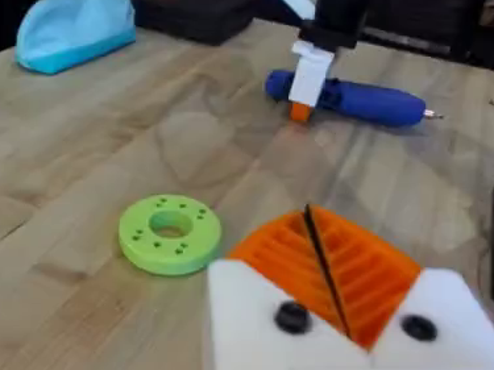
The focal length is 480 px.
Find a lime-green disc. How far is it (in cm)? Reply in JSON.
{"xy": [169, 225], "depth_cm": 43.2}
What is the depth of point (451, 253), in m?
0.435
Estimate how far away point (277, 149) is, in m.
0.562
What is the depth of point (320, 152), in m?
0.565
